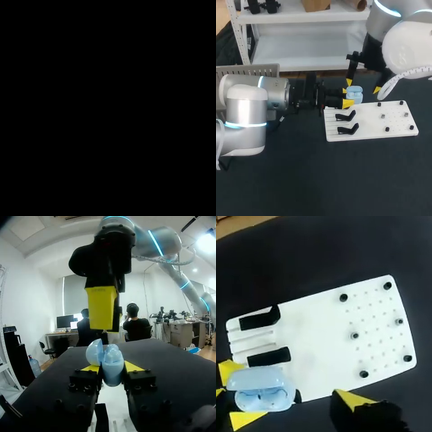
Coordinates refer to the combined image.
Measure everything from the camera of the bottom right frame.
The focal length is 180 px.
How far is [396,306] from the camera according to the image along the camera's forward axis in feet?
0.935

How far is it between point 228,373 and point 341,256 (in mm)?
257

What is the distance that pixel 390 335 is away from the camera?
0.912 feet

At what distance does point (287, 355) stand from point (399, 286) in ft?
0.726

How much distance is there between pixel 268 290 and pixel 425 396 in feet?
1.114

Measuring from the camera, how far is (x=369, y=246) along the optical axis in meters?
0.303

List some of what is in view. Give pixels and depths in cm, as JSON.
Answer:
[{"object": "case", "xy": [263, 388], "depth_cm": 11.4}]

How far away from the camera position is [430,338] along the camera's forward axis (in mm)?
285

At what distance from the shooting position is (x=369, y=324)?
0.279 metres

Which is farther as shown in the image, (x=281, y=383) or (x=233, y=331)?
(x=233, y=331)

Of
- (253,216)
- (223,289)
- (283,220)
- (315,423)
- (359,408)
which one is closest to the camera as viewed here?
(359,408)

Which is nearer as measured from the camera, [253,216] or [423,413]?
[423,413]

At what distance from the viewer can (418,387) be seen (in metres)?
0.273

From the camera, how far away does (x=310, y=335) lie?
273 mm

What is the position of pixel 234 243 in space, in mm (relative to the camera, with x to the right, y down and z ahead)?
(-170, -164, 298)

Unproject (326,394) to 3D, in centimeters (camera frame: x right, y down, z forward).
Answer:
(0.7, 10.8, 26.3)

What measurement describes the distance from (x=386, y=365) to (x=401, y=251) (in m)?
0.211

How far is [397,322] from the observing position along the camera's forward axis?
275 millimetres
